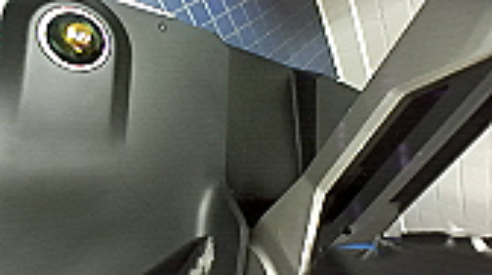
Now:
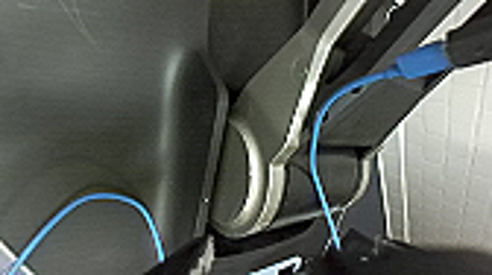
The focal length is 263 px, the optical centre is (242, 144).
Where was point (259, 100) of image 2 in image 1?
[273, 232]
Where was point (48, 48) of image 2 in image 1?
[116, 218]
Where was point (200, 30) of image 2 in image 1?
[220, 170]
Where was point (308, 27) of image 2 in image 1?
[305, 179]
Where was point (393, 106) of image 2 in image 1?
[377, 226]
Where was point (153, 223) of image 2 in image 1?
out of view
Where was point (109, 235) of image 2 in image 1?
out of view
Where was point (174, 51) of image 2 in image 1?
[202, 192]
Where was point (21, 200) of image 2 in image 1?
out of view
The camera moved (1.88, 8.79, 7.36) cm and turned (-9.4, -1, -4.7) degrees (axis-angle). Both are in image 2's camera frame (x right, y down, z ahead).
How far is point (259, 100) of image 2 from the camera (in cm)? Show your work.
Same point in image 1: (273, 232)
Lens distortion: small
Without the rotation = (273, 232) rotated by (9.4, 1, 4.7) degrees = (271, 189)
Shift in y = 189 - 100 = 89 px
Pixels from centre = 189 - 144 = 45 px
Depth = (focal length * move down - pixels from centre * move ahead) / shift = (263 * 8.79 - 45 * 7.36) / 89 = (2311.77 - 331.2) / 89 = 1980.57 / 89 = 22.3 cm
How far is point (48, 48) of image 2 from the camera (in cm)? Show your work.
Same point in image 1: (116, 218)
Lens distortion: small
Without the rotation = (116, 218) rotated by (9.4, 1, 4.7) degrees = (121, 163)
Shift in y = 163 - 48 = 115 px
Pixels from centre = 163 - 144 = 19 px
Depth = (focal length * move down - pixels from centre * move ahead) / shift = (263 * 8.79 - 19 * 7.36) / 115 = (2311.77 - 139.84) / 115 = 2171.93 / 115 = 18.9 cm
